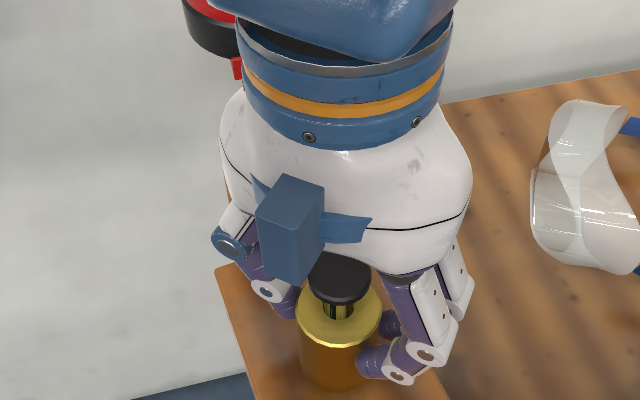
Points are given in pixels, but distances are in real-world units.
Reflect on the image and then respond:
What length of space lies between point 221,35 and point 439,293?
31.2 cm

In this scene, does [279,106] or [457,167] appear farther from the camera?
[457,167]

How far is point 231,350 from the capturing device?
3.847ft

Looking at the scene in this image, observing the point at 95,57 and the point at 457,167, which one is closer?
the point at 457,167

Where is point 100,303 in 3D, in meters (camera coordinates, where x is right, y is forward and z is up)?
(-0.377, 0.930, -0.178)

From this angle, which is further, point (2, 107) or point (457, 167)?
point (2, 107)

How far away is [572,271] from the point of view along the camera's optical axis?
425 mm

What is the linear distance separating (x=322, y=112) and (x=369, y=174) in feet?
0.09

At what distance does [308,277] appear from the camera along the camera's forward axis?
0.815ft

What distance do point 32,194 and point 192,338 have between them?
1.612 ft

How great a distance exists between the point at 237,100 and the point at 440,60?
0.07 metres

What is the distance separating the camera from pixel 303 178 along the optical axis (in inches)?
6.42

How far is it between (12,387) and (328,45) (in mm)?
1193

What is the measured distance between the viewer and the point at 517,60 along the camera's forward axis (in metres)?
0.75

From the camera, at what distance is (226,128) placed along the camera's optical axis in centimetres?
18.9

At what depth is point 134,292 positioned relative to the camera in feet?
3.05

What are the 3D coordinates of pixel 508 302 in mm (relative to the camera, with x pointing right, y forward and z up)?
(142, 408, -77)

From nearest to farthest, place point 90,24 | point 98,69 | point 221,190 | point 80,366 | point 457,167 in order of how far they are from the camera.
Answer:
point 457,167 < point 90,24 < point 98,69 < point 221,190 < point 80,366

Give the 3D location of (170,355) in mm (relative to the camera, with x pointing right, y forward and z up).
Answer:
(-311, 1124, -323)

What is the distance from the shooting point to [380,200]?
163 mm

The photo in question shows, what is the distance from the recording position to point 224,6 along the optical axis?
0.13 m

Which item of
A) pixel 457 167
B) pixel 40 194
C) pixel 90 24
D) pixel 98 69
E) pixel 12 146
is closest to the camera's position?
pixel 457 167

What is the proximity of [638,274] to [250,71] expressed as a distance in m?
0.36
